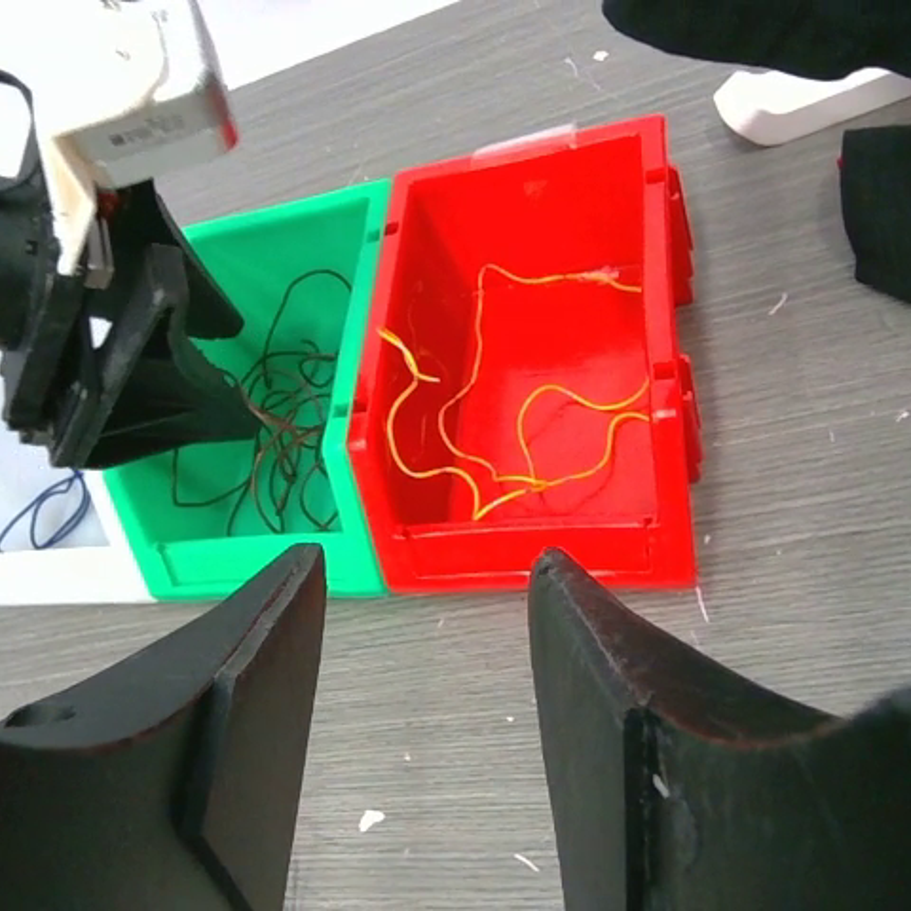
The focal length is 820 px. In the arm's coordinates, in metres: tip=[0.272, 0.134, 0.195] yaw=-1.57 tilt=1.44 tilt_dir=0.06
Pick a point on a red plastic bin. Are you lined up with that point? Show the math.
Red plastic bin: pixel (557, 207)
Spot straight below the gripper: (638, 760)
Gap right in the picture ≈ 0.005 m (measured parallel to the ground, though from here the point appears left of the landing spot)
Gap up in the picture ≈ 0.224 m
Picture right, in the arm's axes = (cos(yaw), sin(yaw)) = (cos(-1.57), sin(-1.57)) = (0.001, -1.000)
Picture up, in the arm's axes = (-sin(yaw), cos(yaw)) = (1.000, 0.001)
Move = gap right * picture right + gap up * picture up = 0.005 * (0.001, -1.000) + 0.224 * (1.000, 0.001) = (0.224, -0.005) m
Goal = tip + move = (0.272, 0.134) + (0.224, -0.005) = (0.496, 0.129) m
Distance to move = sqrt(0.224^2 + (-0.005)^2) = 0.224 m
Lined up (within 0.02 m)? 0.224 >= 0.02, so no
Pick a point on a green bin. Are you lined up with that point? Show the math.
Green bin: pixel (304, 238)
Spot straight below the gripper: (638, 760)
Gap right in the picture ≈ -0.116 m
Gap up in the picture ≈ 0.241 m
Picture right, in the arm's axes = (cos(yaw), sin(yaw)) = (cos(-1.57), sin(-1.57)) = (0.001, -1.000)
Picture up, in the arm's axes = (-sin(yaw), cos(yaw)) = (1.000, 0.001)
Move = gap right * picture right + gap up * picture up = -0.116 * (0.001, -1.000) + 0.241 * (1.000, 0.001) = (0.241, 0.116) m
Goal = tip + move = (0.272, 0.134) + (0.241, 0.116) = (0.513, 0.250) m
Distance to move = sqrt(0.241^2 + 0.116^2) = 0.267 m
Lined up (within 0.02 m)? 0.267 >= 0.02, so no
